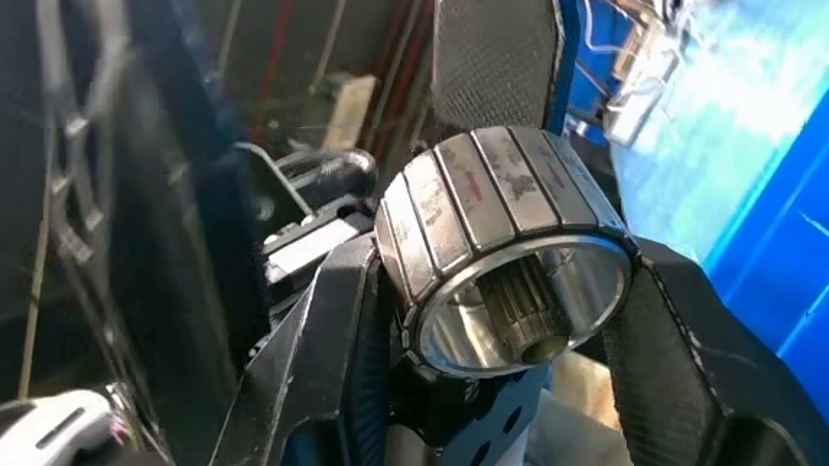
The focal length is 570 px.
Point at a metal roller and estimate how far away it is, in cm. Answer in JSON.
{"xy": [504, 247], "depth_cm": 7.1}
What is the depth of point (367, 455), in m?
0.068
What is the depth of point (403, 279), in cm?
7.7
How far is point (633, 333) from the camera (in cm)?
8.0
